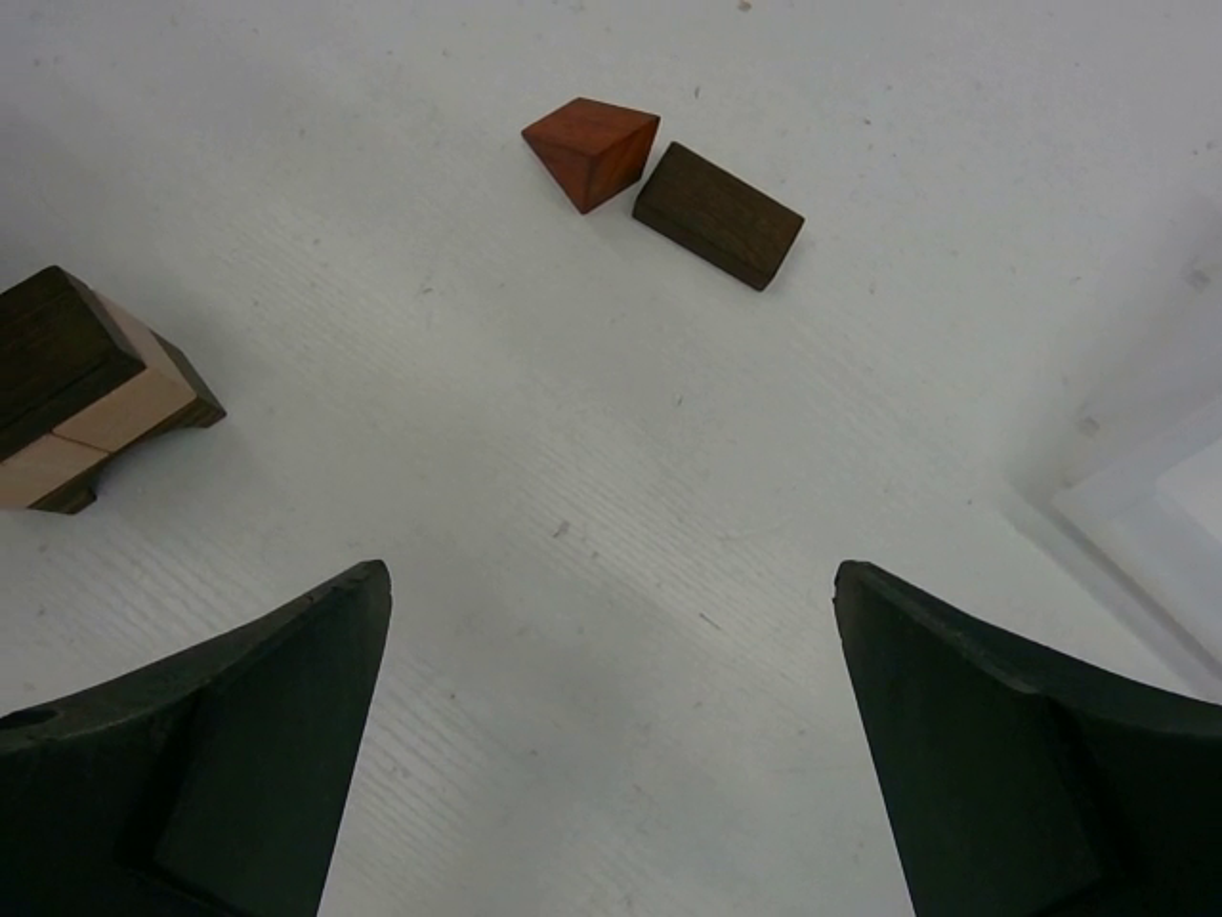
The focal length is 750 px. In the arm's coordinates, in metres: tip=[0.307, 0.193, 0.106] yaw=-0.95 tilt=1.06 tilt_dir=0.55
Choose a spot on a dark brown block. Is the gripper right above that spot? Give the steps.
Dark brown block: at (694, 201)
Where the gripper would land: (578, 579)
Gap right in the image ≈ 0.040 m
Gap up in the image ≈ 0.139 m
Image right, in the arm's axes = (cos(yaw), sin(yaw)) = (cos(-0.95), sin(-0.95)) = (0.582, -0.813)
Image up, in the arm's axes = (-sin(yaw), cos(yaw)) = (0.813, 0.582)
Move = gap right × image right + gap up × image up = 0.040 × (0.582, -0.813) + 0.139 × (0.813, 0.582) = (0.136, 0.048) m
New position = tip + move = (0.307, 0.193) + (0.136, 0.048) = (0.443, 0.241) m
Length of the move = √(0.136² + 0.048²) = 0.144 m
Lined up (within 0.02 m)? 0.144 ≥ 0.02, so no
